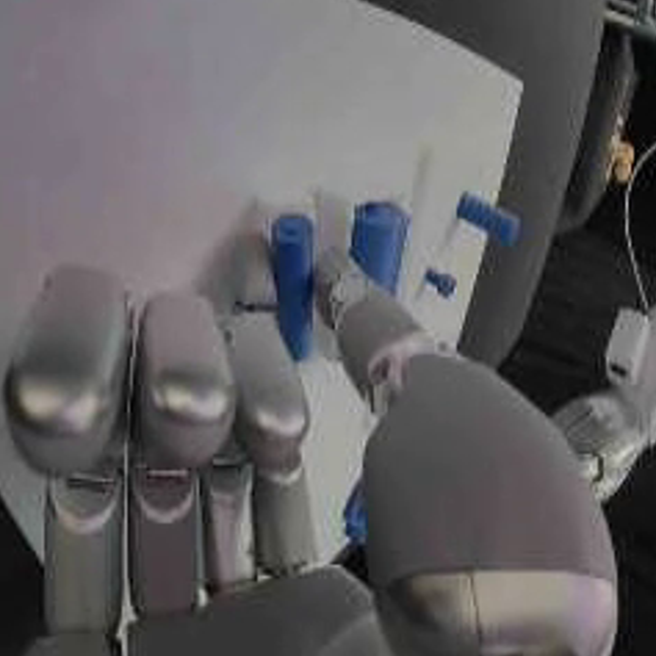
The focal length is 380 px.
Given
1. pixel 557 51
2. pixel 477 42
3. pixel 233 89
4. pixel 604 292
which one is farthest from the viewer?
pixel 604 292

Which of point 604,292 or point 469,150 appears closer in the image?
point 469,150

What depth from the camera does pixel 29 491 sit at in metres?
0.100

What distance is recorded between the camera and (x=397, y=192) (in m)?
0.189

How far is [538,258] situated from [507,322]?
11.6cm

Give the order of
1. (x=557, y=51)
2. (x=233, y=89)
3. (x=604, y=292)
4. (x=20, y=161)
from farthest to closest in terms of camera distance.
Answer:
(x=604, y=292) → (x=557, y=51) → (x=233, y=89) → (x=20, y=161)

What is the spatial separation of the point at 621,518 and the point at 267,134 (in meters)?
1.256

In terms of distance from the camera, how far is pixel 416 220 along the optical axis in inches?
8.34

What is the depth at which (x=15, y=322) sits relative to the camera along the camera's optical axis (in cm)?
8.2

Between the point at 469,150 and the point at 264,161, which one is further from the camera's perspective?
the point at 469,150

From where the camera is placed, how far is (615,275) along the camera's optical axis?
194.9 cm

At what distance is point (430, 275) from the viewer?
0.782 feet

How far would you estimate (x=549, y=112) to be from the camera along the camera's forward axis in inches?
13.91

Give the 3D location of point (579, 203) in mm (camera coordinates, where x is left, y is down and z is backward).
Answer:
(-920, -373, -1163)

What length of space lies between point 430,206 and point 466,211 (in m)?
0.034

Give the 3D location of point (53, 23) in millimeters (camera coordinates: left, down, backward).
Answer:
(64, -60, -63)

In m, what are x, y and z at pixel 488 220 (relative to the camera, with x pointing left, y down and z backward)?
(-0.103, -0.056, -0.224)

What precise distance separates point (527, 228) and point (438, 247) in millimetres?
279

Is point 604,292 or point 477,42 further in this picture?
point 604,292

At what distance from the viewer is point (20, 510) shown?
0.325 feet

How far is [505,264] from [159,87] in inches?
16.63

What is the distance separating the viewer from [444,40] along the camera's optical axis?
170 millimetres

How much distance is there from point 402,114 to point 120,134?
0.130 m
